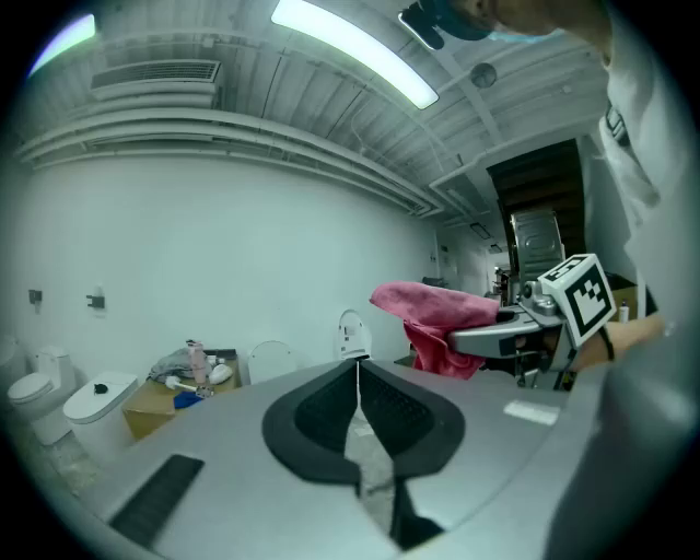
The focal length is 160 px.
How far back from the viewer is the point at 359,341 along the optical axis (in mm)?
1737

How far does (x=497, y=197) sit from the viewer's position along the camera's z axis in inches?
81.17

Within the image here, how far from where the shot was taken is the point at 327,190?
183.5 centimetres

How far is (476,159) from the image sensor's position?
4.374 ft

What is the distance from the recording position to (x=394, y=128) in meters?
1.41

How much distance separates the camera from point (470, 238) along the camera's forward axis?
4.21m

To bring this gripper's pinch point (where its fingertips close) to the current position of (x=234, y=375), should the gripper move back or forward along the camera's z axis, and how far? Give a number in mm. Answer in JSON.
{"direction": "forward", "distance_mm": 764}

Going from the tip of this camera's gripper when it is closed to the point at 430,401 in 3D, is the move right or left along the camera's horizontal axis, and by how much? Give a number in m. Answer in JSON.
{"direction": "right", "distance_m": 0.024}

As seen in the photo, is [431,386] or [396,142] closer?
[431,386]

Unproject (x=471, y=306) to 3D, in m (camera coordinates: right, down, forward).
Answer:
(0.138, 0.033, 0.166)

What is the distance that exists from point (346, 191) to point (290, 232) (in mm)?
940

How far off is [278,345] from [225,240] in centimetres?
102.7

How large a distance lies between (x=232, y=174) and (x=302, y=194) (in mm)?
765

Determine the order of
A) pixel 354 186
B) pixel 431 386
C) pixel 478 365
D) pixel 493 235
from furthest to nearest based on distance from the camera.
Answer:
pixel 493 235, pixel 354 186, pixel 478 365, pixel 431 386

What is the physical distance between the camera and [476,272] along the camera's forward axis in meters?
4.24

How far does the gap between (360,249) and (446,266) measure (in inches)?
86.82

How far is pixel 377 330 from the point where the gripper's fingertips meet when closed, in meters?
2.05

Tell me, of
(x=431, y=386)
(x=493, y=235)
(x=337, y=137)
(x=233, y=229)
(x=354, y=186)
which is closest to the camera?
(x=431, y=386)

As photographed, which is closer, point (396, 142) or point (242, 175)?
point (242, 175)

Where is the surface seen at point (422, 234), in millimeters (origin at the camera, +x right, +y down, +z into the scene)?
(1263, -794, 2797)

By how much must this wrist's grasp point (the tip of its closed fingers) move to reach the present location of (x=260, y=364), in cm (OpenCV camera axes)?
(-71.2, 61.1, 98.4)

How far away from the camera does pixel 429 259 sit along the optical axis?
9.274 feet

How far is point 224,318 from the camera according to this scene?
46.81 inches

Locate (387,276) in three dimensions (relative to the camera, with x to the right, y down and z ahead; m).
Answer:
(0.478, -0.033, 2.212)

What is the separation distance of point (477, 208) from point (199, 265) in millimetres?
4055

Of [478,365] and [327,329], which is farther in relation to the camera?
[327,329]

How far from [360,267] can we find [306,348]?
1.09 metres
